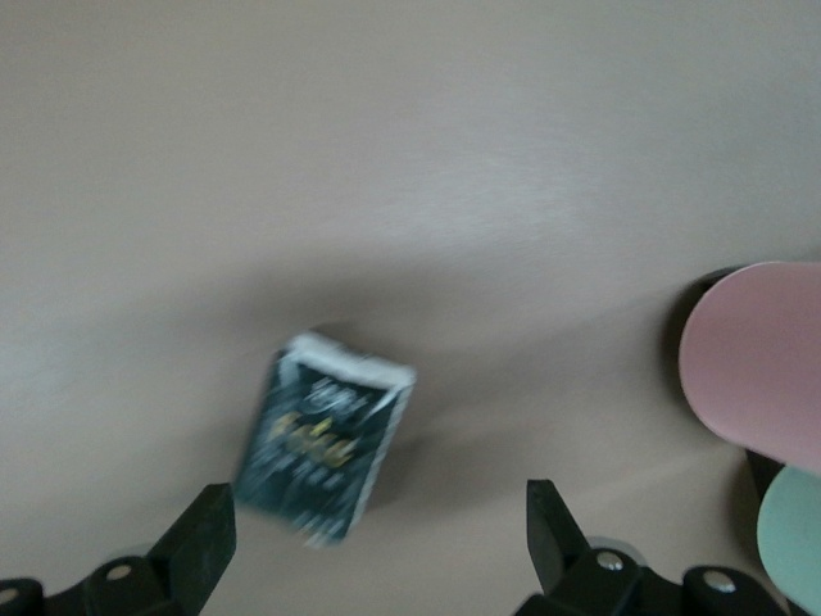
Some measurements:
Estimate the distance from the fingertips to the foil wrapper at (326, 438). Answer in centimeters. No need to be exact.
5

